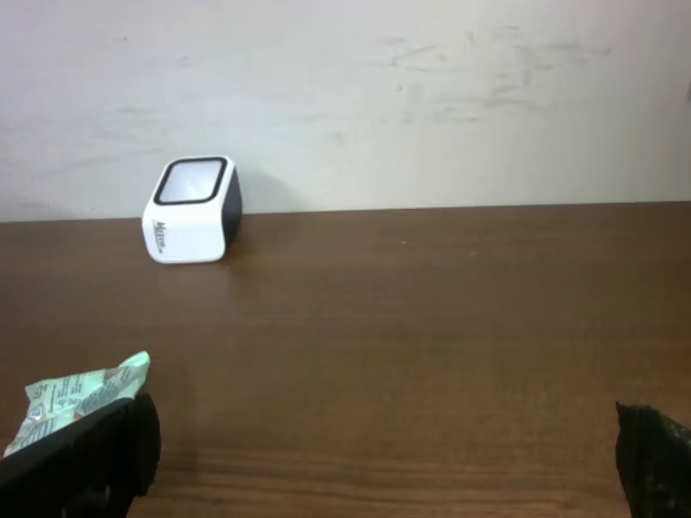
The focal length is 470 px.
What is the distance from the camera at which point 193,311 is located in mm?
462

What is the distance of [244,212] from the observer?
67.2 centimetres

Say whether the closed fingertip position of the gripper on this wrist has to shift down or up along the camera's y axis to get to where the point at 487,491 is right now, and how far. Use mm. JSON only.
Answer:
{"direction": "down", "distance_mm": 100}

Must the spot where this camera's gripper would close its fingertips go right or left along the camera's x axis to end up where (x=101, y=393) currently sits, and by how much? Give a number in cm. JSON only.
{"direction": "left", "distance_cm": 17.1}

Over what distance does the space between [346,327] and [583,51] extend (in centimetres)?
42.4

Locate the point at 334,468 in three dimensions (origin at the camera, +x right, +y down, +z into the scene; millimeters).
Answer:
(-6, 130, 291)

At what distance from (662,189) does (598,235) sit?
0.155 metres

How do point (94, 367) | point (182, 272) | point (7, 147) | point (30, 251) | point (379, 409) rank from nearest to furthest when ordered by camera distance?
point (379, 409) → point (94, 367) → point (182, 272) → point (30, 251) → point (7, 147)

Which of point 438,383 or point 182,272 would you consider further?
point 182,272

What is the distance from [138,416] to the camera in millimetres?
95

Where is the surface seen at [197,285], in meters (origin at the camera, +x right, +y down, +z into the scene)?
(-0.155, 0.028, 0.506)

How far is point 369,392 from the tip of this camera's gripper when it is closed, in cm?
25.7

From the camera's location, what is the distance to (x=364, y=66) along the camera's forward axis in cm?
55.9

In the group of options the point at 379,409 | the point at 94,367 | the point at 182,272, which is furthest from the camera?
the point at 182,272

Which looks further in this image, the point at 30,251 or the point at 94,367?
the point at 30,251

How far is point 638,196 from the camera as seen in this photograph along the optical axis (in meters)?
0.593

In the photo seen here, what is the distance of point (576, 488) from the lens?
259 millimetres

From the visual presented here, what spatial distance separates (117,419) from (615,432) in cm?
30.5

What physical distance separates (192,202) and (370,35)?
11.10 inches

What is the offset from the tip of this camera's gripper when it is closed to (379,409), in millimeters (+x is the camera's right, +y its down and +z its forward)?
(18, 72, 234)

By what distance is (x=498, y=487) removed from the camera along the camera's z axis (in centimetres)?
26.6

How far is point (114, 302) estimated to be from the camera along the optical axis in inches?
19.27

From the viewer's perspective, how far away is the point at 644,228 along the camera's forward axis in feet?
1.722

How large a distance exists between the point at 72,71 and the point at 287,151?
0.927 ft

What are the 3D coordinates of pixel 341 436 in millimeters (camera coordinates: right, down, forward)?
(-2, 118, 311)

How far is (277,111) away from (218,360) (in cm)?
34.0

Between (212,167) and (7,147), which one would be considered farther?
(7,147)
